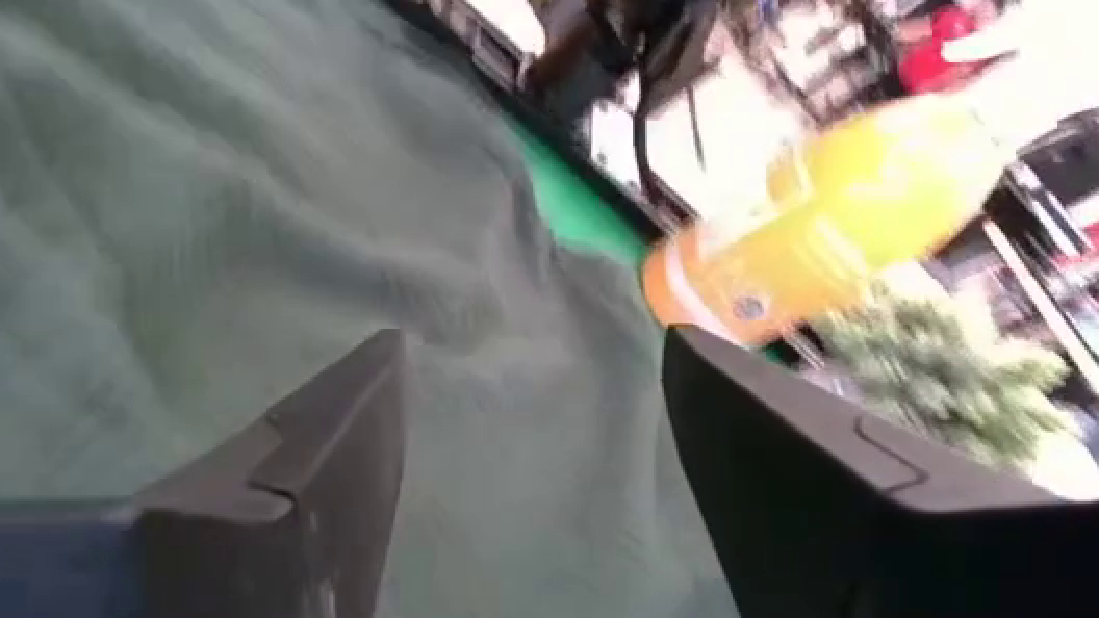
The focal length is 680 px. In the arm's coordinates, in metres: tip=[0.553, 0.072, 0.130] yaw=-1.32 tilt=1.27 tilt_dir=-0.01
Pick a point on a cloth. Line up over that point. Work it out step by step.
Cloth: at (163, 173)
Where the gripper would land: (217, 586)
Error right in the picture ≈ -0.057 m
Error up in the picture ≈ 0.111 m
Picture right, in the arm's axes = (cos(yaw), sin(yaw)) = (cos(-1.32), sin(-1.32)) = (0.248, -0.969)
Picture up, in the arm's axes = (-sin(yaw), cos(yaw)) = (0.969, 0.248)
Move = error right × picture right + error up × picture up = -0.057 × (0.248, -0.969) + 0.111 × (0.969, 0.248) = (0.093, 0.083) m
Target = tip + move = (0.553, 0.072) + (0.093, 0.083) = (0.646, 0.155) m
Length of the move = √(0.093² + 0.083²) = 0.125 m
Lined up to begin with (within 0.02 m)? 0.125 ≥ 0.02, so no
